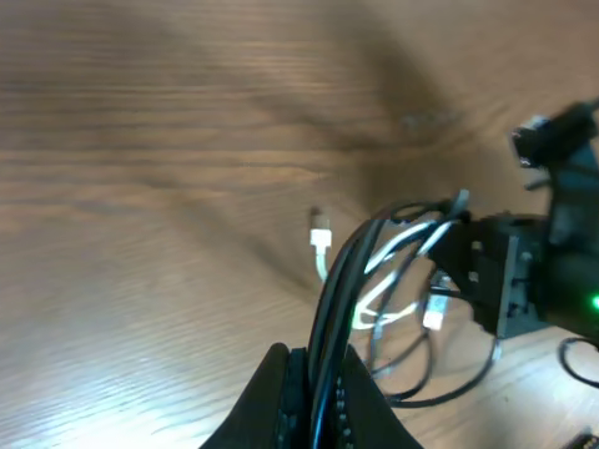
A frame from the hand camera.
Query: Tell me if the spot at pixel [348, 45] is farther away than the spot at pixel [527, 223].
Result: Yes
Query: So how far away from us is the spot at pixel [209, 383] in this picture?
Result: 11.9 inches
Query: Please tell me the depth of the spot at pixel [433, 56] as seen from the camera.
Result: 17.9 inches
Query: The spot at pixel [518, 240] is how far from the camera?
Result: 8.6 inches
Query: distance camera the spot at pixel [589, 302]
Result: 7.9 inches
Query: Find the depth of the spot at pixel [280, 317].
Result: 13.1 inches
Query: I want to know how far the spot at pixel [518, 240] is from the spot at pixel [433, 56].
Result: 12.2 inches
